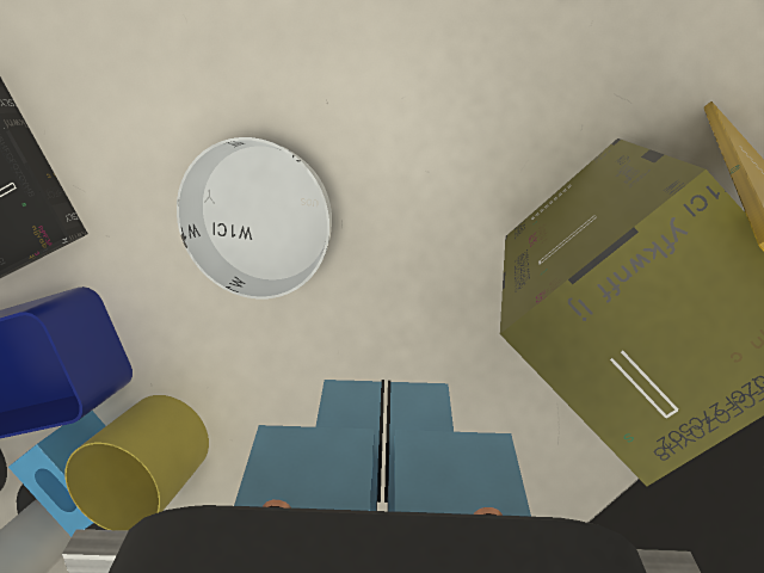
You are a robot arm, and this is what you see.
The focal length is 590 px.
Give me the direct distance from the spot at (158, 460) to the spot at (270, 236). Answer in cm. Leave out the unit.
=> 18.3
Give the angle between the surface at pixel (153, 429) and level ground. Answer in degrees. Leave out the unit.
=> 89
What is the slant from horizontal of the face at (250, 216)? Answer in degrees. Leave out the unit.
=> 0
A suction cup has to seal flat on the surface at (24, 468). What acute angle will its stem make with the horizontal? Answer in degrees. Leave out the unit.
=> 90
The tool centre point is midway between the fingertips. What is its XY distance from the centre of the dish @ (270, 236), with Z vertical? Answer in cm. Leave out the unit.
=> 14.2
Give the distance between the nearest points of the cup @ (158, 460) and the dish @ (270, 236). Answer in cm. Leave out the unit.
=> 12.4
